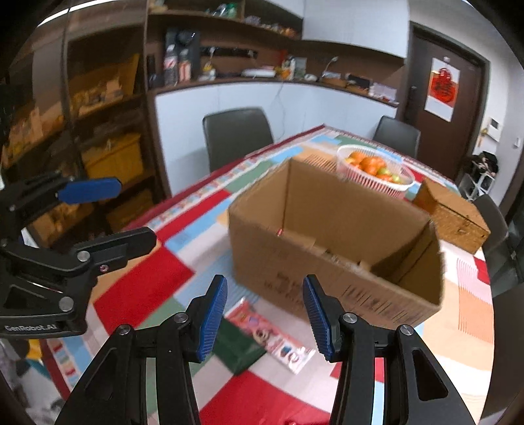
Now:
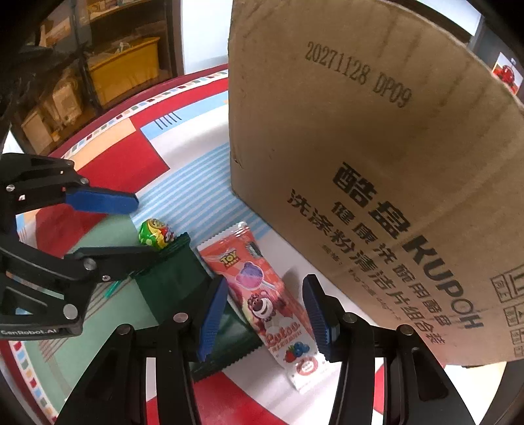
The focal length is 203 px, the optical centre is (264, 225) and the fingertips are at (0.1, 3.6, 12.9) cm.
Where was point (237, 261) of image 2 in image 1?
[246, 316]
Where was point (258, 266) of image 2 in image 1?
[257, 317]
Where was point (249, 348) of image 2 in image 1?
[261, 354]
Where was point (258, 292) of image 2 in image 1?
[259, 328]
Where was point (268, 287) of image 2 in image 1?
[264, 325]
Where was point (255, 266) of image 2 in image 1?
[255, 317]
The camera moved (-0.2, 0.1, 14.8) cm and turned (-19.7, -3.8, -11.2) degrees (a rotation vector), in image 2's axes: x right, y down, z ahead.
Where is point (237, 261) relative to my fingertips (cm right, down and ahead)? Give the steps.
In image 1: (246, 316)
Lens distortion: too large to triangulate
Estimated depth ≈ 13.1 cm
Right of the camera = (x − centre x) × depth / focal length = (237 − 264) × 13.1 / 203 = -1.7 cm
Down from the camera = (y − centre y) × depth / focal length = (261 − 225) × 13.1 / 203 = 2.3 cm
Offset = (right, down, depth) − fingertips = (-1.7, 2.3, 13.1) − (0.1, 3.6, 12.9) = (-1.8, -1.3, 0.2) cm
Between the fingers? maybe
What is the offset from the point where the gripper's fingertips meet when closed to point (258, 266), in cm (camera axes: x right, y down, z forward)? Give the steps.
In image 1: (257, 317)
Lens distortion: too large to triangulate
Estimated depth ≈ 13.1 cm
Right of the camera = (x − centre x) × depth / focal length = (258 − 264) × 13.1 / 203 = -0.4 cm
Down from the camera = (y − centre y) × depth / focal length = (266 − 225) × 13.1 / 203 = 2.6 cm
Offset = (right, down, depth) − fingertips = (-0.4, 2.6, 13.1) − (0.1, 3.6, 12.9) = (-0.5, -1.0, 0.2) cm
Between the fingers? yes
